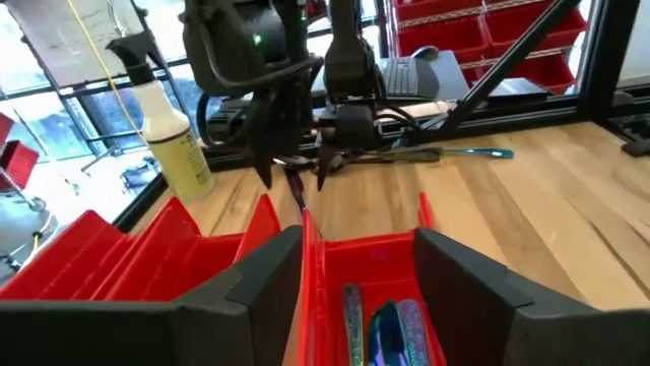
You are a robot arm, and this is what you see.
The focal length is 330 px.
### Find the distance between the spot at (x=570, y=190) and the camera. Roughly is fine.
approximately 0.4m

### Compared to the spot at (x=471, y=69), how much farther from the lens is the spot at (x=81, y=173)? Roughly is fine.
approximately 1.2m

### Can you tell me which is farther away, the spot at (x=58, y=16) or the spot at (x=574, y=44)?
the spot at (x=58, y=16)

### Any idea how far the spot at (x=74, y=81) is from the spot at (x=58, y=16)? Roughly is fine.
approximately 0.5m

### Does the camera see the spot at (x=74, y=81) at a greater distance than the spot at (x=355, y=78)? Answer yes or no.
yes

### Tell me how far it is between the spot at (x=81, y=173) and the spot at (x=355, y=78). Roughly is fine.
approximately 3.8m

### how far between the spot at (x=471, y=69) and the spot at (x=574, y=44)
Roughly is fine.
approximately 0.6m

